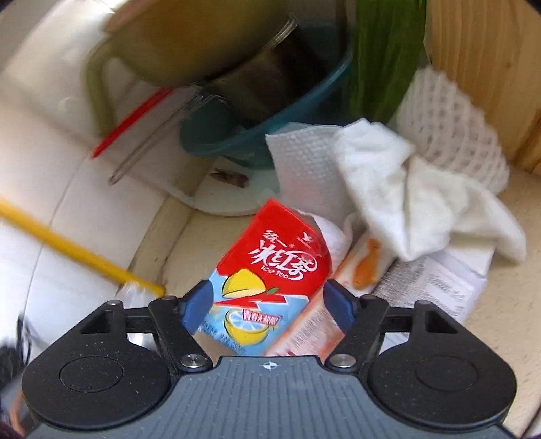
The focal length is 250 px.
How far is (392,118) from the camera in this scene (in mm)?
160

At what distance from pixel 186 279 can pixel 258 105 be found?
211 millimetres

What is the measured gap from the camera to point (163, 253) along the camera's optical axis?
1.040 ft

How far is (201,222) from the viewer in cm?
32.0

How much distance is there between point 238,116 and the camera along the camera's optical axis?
0.785 ft

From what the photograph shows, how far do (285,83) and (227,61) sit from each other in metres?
0.059

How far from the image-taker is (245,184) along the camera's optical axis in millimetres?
276

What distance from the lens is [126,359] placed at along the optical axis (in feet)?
0.164

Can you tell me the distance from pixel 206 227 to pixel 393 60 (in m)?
0.271

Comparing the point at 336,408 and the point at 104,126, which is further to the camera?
the point at 104,126

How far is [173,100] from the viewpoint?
25.6cm

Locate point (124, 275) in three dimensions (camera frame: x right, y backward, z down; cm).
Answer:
(-18.0, -26.7, 5.5)

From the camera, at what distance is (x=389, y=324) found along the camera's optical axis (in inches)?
3.24

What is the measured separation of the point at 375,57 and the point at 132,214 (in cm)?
30.5

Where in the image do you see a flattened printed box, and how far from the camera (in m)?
(423, 287), 0.136 m

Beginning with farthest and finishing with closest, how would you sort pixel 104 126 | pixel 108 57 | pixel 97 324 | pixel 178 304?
pixel 104 126 → pixel 108 57 → pixel 178 304 → pixel 97 324

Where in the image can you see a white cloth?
(406, 189)

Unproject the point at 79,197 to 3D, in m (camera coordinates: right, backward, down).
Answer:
(-0.223, -0.228, -0.038)

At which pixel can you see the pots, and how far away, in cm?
[238,71], 18.1 cm

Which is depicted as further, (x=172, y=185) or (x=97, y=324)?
(x=172, y=185)
